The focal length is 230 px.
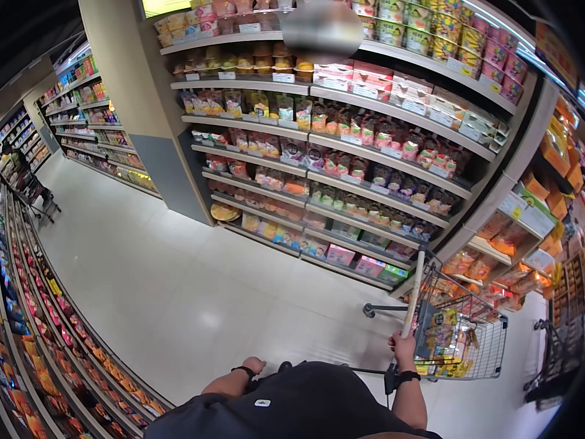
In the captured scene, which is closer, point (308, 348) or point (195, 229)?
point (308, 348)

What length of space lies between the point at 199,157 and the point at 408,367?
156.5 cm

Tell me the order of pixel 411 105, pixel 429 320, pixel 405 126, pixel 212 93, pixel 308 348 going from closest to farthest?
pixel 411 105 → pixel 405 126 → pixel 429 320 → pixel 212 93 → pixel 308 348

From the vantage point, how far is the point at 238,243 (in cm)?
186.6

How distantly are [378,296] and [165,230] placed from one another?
6.400 ft

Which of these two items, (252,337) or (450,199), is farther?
(252,337)

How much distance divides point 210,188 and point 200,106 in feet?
2.431

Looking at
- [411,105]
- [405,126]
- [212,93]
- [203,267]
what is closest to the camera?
[411,105]

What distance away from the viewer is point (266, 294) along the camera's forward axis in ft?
5.380

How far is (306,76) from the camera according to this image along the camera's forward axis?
0.740 metres

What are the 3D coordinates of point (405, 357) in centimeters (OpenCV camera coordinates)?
(35.5, 41.1, 52.5)

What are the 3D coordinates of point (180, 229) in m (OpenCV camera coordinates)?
(-1.014, 0.092, 1.873)

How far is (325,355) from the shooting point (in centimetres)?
136.8

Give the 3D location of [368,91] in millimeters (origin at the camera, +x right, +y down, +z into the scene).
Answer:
(285, -459, 688)

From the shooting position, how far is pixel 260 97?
2.948ft

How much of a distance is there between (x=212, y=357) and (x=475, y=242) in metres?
1.803

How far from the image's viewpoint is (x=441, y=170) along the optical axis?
0.793 meters

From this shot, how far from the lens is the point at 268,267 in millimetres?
1754

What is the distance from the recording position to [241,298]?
1.630 metres

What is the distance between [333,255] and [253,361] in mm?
1051

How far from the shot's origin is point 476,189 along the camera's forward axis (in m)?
0.743

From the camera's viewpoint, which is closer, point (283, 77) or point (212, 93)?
point (283, 77)

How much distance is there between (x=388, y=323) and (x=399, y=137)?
52.64 inches
